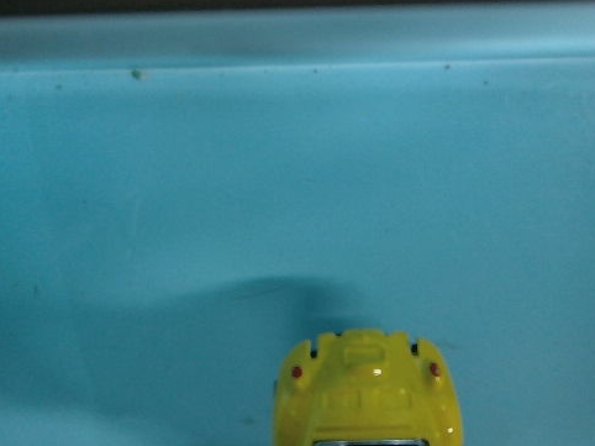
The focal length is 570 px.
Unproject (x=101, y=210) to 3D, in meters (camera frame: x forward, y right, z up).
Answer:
(0.175, -0.059, 0.004)

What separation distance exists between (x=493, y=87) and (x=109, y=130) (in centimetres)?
11.0

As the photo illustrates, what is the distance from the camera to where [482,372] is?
0.18m

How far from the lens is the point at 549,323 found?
17.5cm

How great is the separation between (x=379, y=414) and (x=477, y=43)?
9.9cm

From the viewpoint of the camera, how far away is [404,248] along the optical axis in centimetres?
17.1

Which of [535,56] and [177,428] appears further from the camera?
[177,428]

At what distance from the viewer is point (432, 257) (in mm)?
172

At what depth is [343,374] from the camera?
0.14 meters

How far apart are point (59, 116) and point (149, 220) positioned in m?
0.04

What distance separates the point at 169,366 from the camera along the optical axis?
0.624 feet

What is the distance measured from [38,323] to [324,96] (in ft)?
0.38

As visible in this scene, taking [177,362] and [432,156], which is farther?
[177,362]

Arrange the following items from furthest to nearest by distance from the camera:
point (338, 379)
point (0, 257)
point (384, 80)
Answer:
point (0, 257) > point (384, 80) > point (338, 379)

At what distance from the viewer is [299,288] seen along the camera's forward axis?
178 millimetres

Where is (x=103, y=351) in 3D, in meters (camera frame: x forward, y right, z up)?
(0.190, -0.063, -0.042)

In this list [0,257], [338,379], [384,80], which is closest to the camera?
[338,379]

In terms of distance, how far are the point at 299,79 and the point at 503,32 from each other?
2.22 inches

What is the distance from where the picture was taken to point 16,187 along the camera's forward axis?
0.17 meters

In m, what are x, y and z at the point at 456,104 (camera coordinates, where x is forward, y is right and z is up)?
(0.157, 0.044, 0.033)

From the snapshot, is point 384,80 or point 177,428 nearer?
point 384,80

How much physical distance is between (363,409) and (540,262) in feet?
0.26

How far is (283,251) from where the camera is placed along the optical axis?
17.5 centimetres
